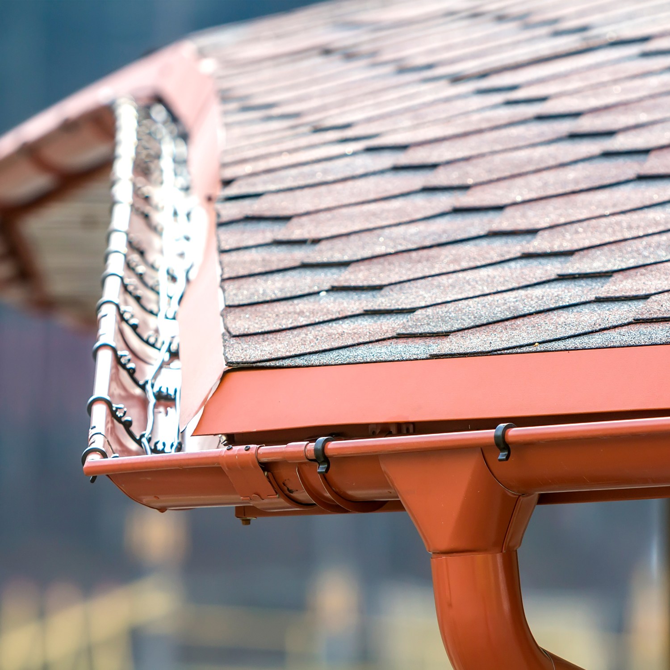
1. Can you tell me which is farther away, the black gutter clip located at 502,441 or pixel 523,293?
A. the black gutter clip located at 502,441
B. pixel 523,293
B. pixel 523,293
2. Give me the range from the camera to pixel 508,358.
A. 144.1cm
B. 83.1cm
A. 144.1cm
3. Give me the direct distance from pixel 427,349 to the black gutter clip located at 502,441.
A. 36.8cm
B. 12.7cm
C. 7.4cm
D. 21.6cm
D. 21.6cm
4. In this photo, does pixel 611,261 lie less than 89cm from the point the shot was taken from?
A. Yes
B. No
B. No
